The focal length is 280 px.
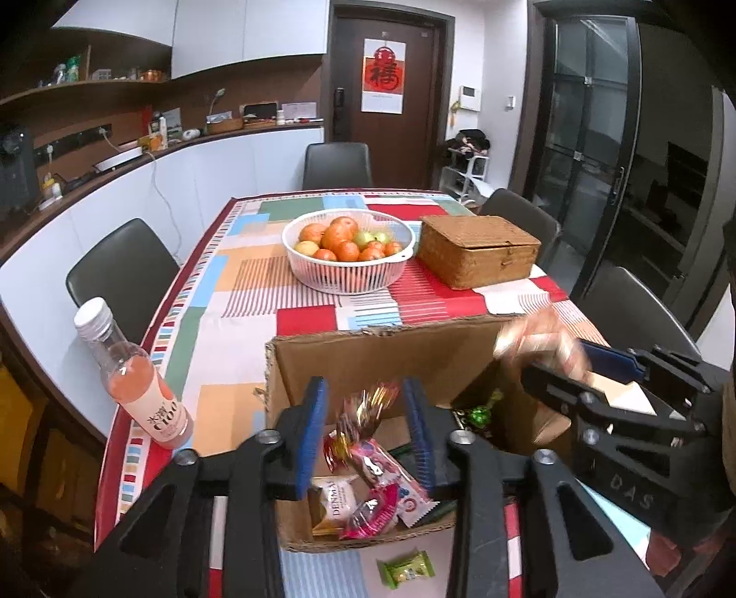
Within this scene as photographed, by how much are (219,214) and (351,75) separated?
1.74 metres

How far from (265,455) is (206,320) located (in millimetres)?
433

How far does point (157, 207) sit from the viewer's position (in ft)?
3.49

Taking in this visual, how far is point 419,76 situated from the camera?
167.4 cm

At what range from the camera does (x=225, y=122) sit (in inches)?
54.30

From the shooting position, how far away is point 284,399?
0.685ft

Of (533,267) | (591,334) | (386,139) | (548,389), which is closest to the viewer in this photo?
(548,389)

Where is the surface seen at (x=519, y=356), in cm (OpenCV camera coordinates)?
(8.3, 2.4, 13.5)

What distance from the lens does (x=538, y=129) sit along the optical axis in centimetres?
129.1

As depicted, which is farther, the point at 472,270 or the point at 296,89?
the point at 296,89

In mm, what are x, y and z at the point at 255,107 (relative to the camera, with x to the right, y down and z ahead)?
(-761, -1428, 1481)

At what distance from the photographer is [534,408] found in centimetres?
22.9

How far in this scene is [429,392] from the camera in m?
0.28

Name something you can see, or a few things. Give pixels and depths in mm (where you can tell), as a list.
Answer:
- wicker box (479, 251): 479 mm
- green candy (407, 568)
- open cardboard box (368, 354): 227 mm
- pink drink bottle (134, 382): 196 mm
- foil-wrapped candy (364, 410)

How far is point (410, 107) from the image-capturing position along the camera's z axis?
1.86 m

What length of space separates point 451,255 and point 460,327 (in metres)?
0.31

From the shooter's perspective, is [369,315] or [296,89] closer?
[369,315]

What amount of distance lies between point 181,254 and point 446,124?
2.13 meters
